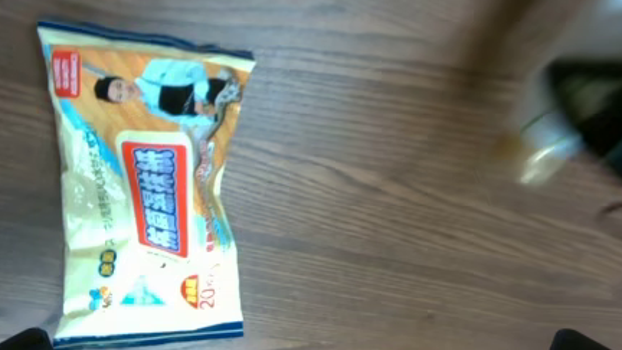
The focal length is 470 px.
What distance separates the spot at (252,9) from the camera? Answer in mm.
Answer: Approx. 347mm
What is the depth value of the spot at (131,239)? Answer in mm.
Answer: Approx. 332mm
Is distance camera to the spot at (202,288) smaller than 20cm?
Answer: No
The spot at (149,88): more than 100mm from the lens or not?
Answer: Yes
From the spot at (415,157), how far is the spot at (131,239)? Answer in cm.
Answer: Approx. 24.6cm
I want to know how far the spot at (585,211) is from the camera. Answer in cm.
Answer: Approx. 50.0cm
